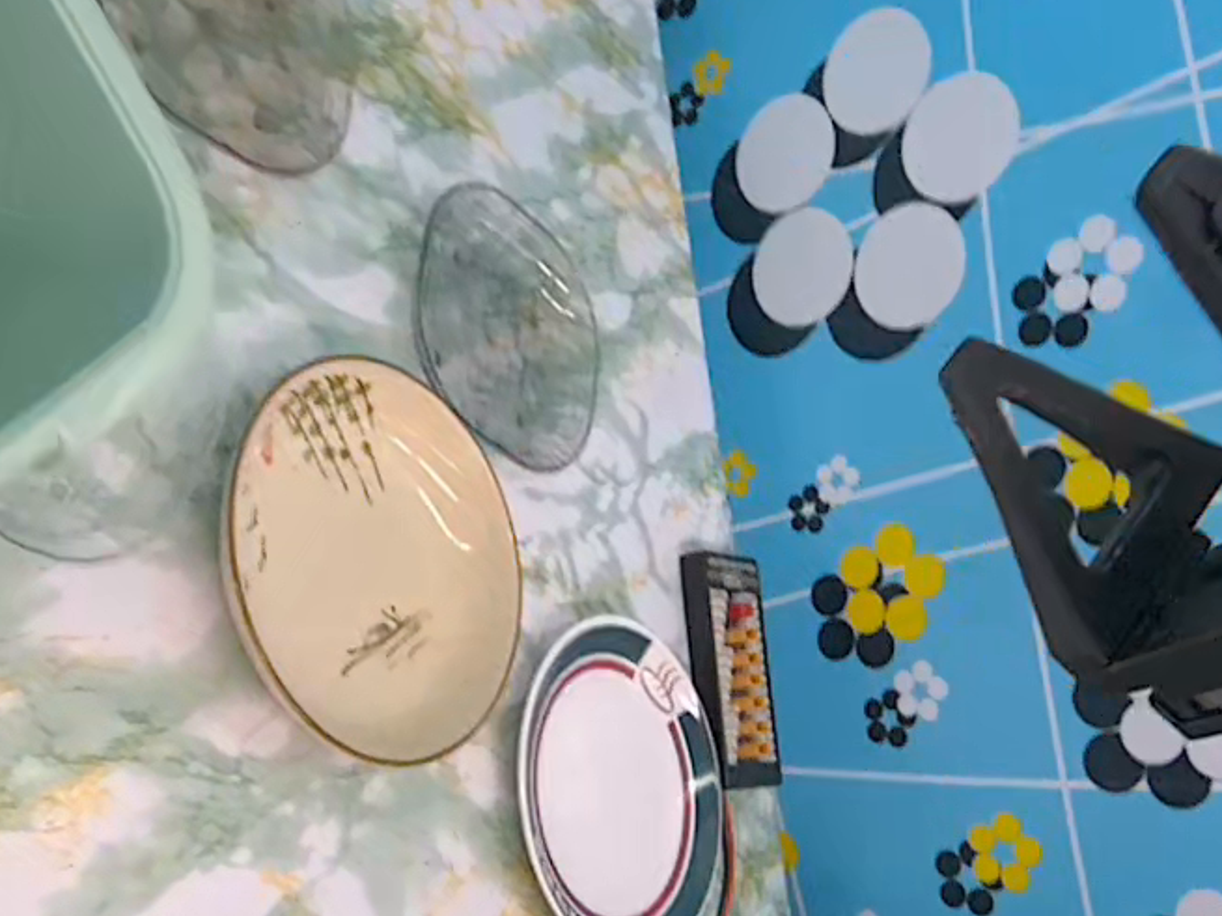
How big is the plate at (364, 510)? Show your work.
Physical size ≈ 18.1 cm
Edges: (372, 360), (372, 762)
Size in pixels = 762 - 360 = 402 px
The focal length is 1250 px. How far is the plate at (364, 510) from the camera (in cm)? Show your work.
Depth = focal length × physical size / size in pixels = 1250 × 18.1 / 402 = 56.3 cm
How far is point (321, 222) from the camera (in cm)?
63.2
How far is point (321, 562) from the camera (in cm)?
58.9
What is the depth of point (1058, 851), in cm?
77.9
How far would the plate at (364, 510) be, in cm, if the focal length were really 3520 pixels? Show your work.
Depth = focal length × physical size / size in pixels = 3520 × 18.1 / 402 = 158.5 cm
